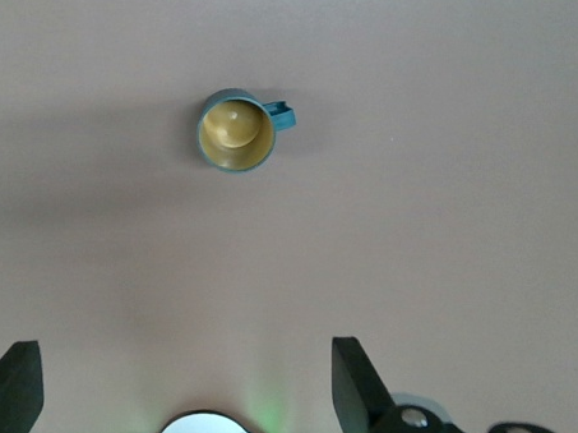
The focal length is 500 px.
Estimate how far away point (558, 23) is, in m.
0.574
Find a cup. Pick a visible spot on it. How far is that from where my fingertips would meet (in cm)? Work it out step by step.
Where the fingertips would meet: at (187, 348), depth ≈ 16.4 cm
Cup: at (237, 127), depth ≈ 60.3 cm
Ahead = object depth - fingertip depth = 60.3 - 16.4 = 43.9 cm
Right of the fingertips ≈ 3.2 cm
Down from the fingertips ≈ -11.0 cm
Total distance = √(ahead² + right² + down²) = √(43.9² + 3.2² + (-11.0)²) = 45.4 cm
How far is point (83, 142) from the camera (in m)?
0.617
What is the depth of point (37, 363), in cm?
15.9
